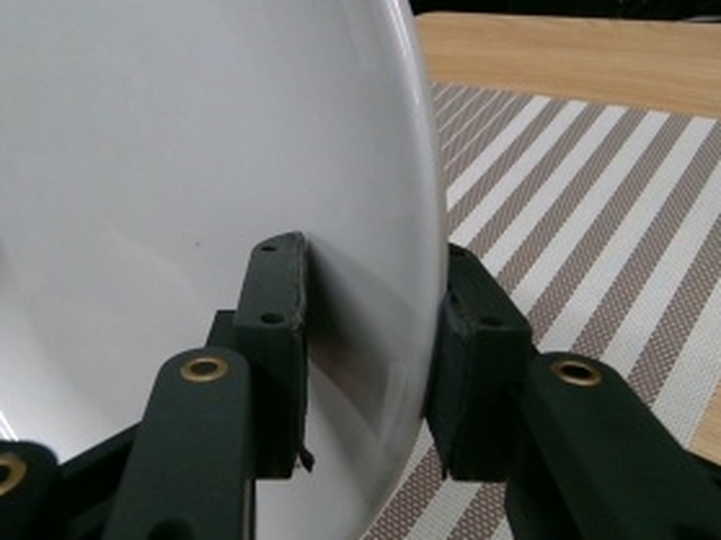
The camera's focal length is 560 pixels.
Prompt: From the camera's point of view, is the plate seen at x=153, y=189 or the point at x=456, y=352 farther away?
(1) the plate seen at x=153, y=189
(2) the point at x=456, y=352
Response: (1)

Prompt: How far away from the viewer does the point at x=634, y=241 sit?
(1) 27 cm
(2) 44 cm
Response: (1)

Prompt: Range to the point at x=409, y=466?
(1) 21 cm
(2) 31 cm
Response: (1)

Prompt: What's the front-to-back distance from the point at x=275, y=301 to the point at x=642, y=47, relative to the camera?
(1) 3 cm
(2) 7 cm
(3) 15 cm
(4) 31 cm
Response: (4)

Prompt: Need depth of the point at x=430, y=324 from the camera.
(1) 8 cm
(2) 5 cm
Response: (1)

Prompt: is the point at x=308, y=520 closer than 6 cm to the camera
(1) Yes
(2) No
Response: (2)

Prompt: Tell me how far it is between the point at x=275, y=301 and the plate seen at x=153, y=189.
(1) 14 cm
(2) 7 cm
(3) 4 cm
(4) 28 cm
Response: (2)

